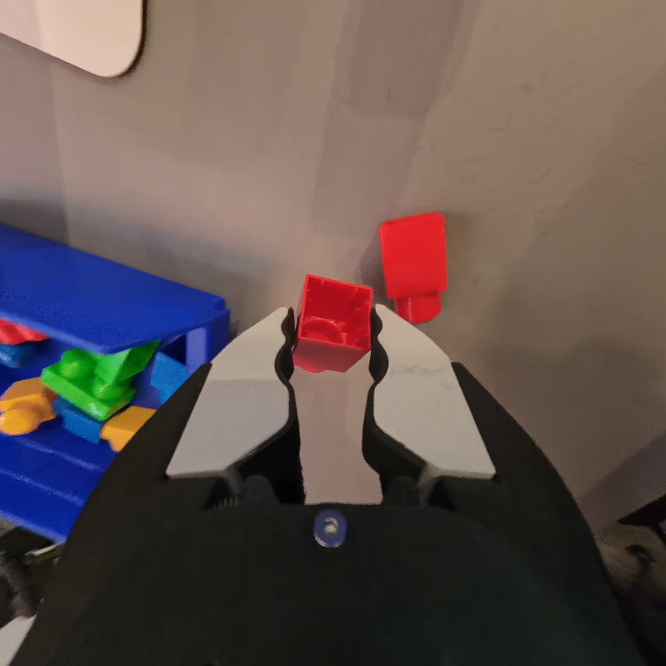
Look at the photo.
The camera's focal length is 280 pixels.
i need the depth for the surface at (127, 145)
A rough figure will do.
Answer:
Approximately 0.18 metres.
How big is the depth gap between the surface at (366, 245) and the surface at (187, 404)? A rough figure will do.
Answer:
Approximately 0.10 metres.
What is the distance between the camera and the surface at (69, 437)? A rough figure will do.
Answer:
Approximately 0.28 metres.
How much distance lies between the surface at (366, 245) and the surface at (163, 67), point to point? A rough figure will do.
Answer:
Approximately 0.15 metres.
